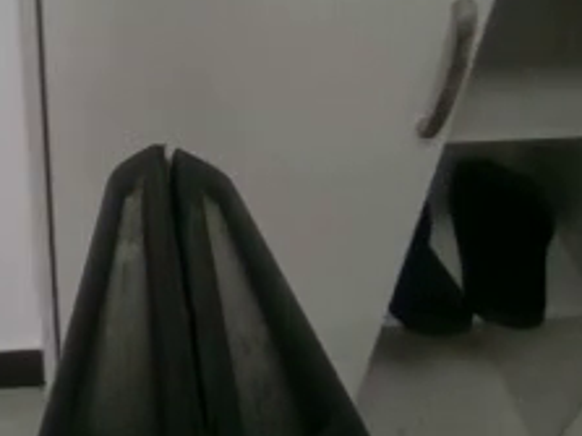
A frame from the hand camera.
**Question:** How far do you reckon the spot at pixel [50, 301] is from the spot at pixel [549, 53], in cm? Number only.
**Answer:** 42.0

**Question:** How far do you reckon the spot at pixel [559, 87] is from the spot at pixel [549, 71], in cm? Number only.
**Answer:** 2.1

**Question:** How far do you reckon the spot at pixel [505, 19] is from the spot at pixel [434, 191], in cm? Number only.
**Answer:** 19.5

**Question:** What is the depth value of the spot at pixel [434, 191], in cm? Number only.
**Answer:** 86.8

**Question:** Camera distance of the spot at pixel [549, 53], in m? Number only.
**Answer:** 0.700

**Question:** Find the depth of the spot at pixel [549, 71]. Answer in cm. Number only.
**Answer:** 67.6

